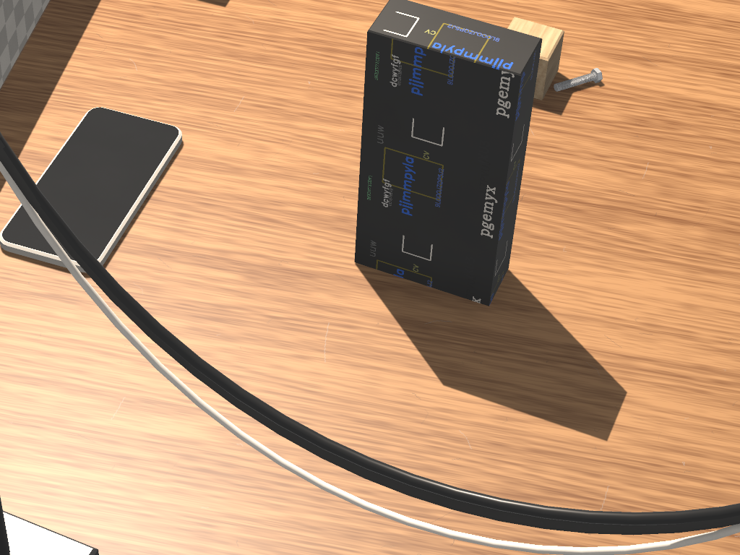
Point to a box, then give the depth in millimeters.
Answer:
(443, 147), 996 millimeters

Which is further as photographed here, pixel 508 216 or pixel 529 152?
pixel 529 152

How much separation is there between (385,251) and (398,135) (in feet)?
0.32

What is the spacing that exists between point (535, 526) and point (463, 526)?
260mm

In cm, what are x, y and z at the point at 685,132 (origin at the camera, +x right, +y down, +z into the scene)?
(22.2, -10.2, 119.9)

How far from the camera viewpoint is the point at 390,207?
1046 mm

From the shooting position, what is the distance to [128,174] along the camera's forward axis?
1129 millimetres

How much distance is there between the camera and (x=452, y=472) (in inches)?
38.45

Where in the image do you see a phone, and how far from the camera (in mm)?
(97,183), 1122 mm

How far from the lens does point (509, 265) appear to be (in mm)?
1097

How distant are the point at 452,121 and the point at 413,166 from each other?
0.05 metres

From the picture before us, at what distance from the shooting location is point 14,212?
1.11 metres

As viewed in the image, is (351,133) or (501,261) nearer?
(501,261)

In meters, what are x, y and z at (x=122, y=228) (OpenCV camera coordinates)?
(-0.159, -0.031, 1.095)

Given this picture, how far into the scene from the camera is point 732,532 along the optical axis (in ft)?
2.13

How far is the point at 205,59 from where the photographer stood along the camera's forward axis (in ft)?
4.04

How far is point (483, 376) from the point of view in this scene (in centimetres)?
102.9

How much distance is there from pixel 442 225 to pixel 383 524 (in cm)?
19.5

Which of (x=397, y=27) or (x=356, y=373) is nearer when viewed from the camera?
(x=397, y=27)
